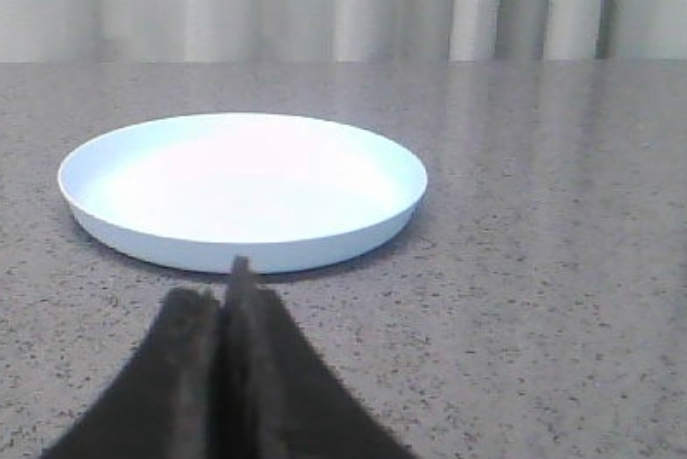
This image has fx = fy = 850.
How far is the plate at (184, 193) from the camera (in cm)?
41.3
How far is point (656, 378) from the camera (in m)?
0.293
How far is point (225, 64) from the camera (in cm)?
75.4
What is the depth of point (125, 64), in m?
0.756
